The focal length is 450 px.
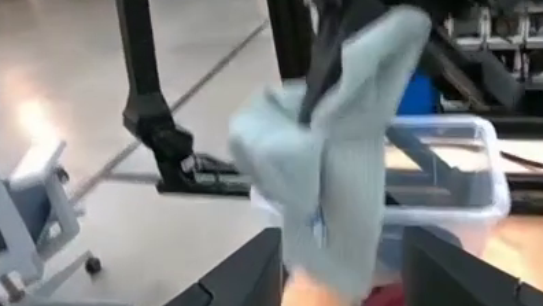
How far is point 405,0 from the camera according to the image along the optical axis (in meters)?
0.242

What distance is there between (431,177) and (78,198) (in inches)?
92.62

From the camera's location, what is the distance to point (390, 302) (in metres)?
0.426

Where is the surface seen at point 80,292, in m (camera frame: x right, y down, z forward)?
(-0.799, 0.587, 1.866)

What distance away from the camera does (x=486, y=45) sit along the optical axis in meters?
2.071

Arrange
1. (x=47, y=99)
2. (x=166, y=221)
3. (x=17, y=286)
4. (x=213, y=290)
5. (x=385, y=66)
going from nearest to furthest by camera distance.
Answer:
1. (x=213, y=290)
2. (x=385, y=66)
3. (x=17, y=286)
4. (x=166, y=221)
5. (x=47, y=99)

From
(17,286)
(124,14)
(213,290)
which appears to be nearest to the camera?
(213,290)

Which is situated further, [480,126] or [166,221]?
[166,221]

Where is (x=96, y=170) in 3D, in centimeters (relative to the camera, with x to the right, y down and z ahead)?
(-105.7, 11.1, 273.3)

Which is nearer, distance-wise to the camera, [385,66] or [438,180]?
[385,66]

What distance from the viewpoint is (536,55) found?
204.9cm

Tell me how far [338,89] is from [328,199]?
0.072 meters

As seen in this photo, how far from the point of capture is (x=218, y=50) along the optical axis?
4200mm

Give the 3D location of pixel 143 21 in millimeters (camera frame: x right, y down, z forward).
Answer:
(-173, -178, 615)

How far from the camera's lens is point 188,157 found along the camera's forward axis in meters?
0.748

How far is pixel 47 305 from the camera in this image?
1.614 m

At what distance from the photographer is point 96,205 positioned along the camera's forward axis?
8.028 feet

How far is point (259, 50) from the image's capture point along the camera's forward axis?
13.246 feet

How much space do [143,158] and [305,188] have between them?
2.682 m

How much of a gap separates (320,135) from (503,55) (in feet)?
7.138

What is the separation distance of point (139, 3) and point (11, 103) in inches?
152.08

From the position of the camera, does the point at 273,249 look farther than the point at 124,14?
No

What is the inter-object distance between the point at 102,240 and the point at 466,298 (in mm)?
2281
